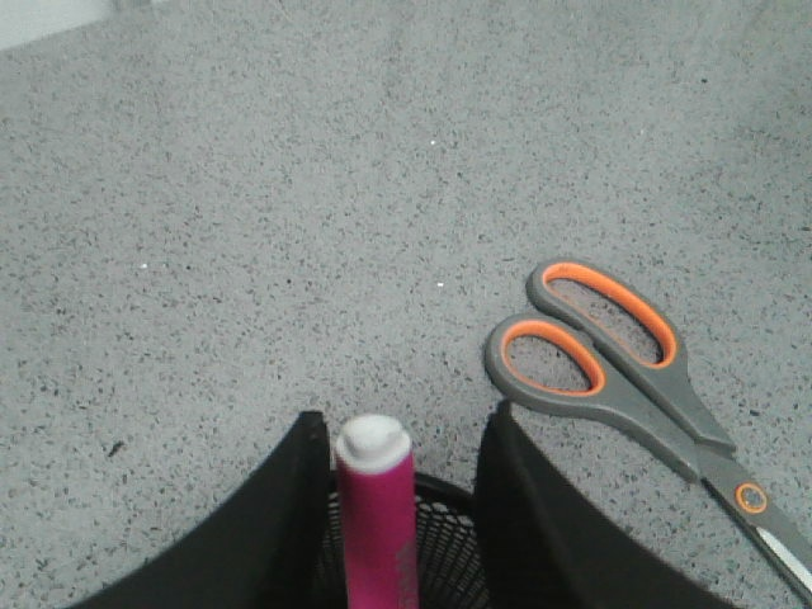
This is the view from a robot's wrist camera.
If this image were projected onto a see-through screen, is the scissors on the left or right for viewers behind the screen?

Left.

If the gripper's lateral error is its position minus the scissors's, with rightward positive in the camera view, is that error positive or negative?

Negative.

